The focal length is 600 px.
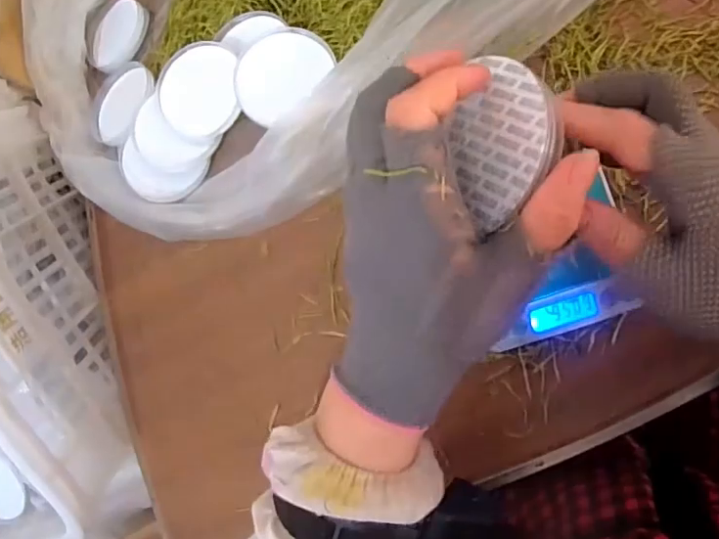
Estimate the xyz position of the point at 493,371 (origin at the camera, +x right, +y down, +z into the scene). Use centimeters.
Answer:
(8.6, 6.8, 38.4)

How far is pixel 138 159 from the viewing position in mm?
500

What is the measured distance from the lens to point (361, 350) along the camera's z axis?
0.26m

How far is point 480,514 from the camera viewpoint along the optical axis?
27.9 cm

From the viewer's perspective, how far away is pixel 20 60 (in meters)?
0.53

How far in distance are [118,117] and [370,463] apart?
17.21 inches

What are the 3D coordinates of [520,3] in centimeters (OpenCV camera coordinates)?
(11.4, -19.2, 39.3)

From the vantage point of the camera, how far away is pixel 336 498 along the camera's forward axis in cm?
25.6

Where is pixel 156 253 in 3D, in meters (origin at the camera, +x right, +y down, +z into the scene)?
(-0.184, -0.009, 0.523)

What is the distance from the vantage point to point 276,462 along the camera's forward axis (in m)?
0.28

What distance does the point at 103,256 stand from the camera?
0.55m

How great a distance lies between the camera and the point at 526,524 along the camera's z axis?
1.346 ft

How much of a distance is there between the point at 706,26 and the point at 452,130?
0.26 meters

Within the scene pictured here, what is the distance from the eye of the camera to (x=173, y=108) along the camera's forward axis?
492 millimetres
